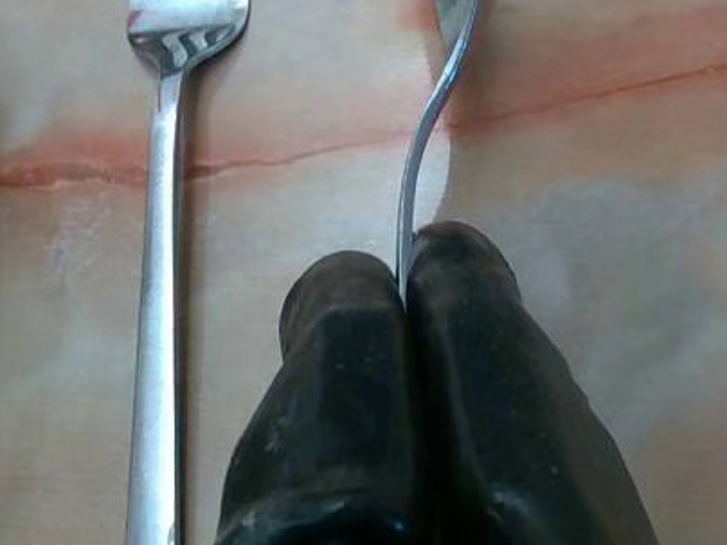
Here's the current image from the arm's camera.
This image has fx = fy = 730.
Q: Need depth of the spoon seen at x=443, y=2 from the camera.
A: The spoon seen at x=443, y=2 sits about 5.2 in away.
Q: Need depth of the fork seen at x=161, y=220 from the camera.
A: The fork seen at x=161, y=220 sits about 4.7 in away.
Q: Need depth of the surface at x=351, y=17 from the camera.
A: The surface at x=351, y=17 sits about 5.3 in away.
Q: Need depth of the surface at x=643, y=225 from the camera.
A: The surface at x=643, y=225 sits about 4.6 in away.
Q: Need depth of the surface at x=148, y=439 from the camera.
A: The surface at x=148, y=439 sits about 4.2 in away.
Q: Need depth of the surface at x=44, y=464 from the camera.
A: The surface at x=44, y=464 sits about 4.3 in away.
